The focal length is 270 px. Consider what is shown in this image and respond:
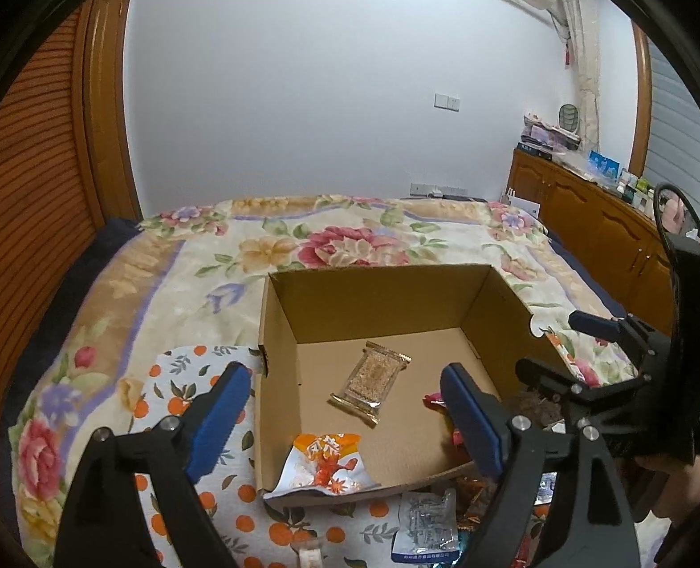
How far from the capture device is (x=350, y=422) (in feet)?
0.97

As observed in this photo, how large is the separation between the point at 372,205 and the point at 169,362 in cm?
71.7

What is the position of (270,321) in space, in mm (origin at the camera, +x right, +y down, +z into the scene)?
(-81, 38, 270)

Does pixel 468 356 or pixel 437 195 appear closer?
pixel 468 356

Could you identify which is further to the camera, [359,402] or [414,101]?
[414,101]

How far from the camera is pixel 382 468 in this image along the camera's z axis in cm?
24.9

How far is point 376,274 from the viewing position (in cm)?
33.6

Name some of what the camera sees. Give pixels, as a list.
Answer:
- clear-wrapped grain bar (372,382)
- wooden cabinet (608,246)
- orange-print cloth (189,397)
- open cardboard box (278,335)

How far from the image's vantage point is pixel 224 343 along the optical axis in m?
0.40

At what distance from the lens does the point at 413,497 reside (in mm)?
214

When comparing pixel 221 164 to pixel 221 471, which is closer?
pixel 221 471

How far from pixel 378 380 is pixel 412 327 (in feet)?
0.37

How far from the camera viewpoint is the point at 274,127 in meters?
1.33

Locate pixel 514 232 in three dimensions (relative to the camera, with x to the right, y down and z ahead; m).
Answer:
(0.583, -0.185, 0.830)

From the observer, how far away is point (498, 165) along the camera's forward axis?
1624 millimetres

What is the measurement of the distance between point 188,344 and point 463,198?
1857 millimetres

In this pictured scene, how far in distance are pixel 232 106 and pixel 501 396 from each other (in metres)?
1.70

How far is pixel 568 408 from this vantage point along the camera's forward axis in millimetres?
103
